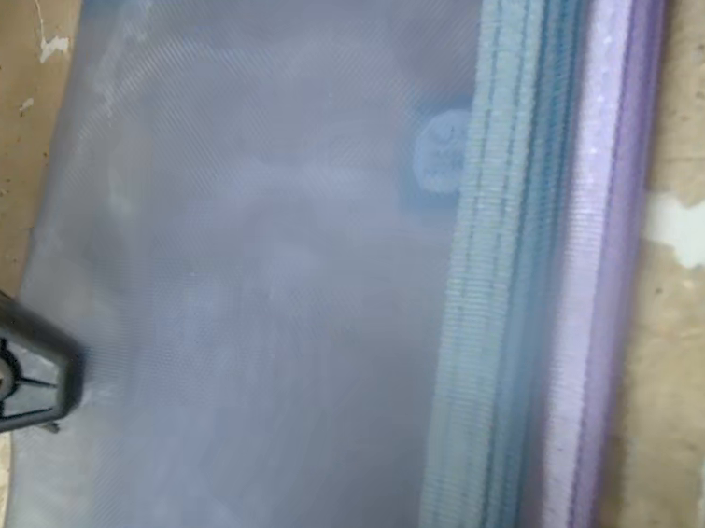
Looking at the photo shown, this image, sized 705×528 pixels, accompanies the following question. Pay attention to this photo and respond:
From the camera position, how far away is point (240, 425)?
0.137 m

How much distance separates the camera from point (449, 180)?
12.3 centimetres

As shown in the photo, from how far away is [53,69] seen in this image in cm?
20.4

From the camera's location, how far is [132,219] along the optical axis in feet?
0.550

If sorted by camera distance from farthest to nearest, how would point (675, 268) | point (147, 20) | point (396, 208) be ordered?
1. point (147, 20)
2. point (396, 208)
3. point (675, 268)

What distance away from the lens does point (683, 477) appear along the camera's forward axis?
0.322ft

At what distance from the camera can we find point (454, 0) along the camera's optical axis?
0.127 metres

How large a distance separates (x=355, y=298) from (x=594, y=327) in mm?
45

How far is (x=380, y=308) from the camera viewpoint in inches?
4.95

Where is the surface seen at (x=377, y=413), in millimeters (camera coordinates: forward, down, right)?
(123, 28, 4)

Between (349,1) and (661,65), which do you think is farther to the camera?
(349,1)

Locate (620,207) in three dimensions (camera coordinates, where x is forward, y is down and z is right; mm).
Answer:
(109, -8, 43)

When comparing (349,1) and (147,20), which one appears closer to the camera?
(349,1)

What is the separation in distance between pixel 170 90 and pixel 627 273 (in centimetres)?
12.1

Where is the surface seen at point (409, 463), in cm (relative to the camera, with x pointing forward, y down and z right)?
(11.8, 3.5, 1.0)

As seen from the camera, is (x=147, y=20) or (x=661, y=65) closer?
(x=661, y=65)

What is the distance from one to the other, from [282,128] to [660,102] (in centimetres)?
7.5

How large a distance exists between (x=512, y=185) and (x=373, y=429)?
50mm

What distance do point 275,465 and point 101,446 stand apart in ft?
0.191

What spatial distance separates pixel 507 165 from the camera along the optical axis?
110mm

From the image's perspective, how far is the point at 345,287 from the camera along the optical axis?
13.0 centimetres

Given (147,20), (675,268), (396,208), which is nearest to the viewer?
(675,268)

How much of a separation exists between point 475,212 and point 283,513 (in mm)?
69
